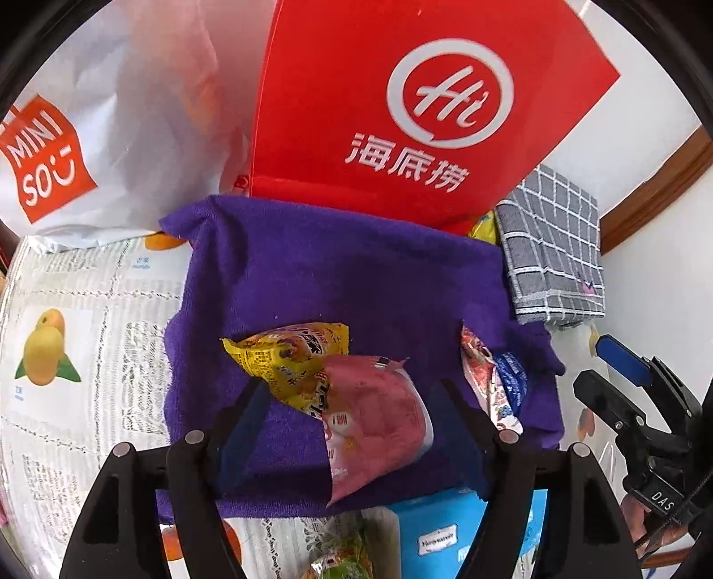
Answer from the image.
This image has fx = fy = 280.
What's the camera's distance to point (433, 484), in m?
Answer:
Around 0.140 meters.
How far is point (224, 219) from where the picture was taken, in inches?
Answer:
About 6.9 inches from the camera.
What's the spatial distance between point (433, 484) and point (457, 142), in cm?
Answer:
About 23.2 centimeters, straight-line.
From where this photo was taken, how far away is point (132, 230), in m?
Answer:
Approximately 0.166 meters.
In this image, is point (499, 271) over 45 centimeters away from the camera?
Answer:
No
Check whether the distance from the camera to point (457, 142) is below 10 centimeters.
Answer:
No
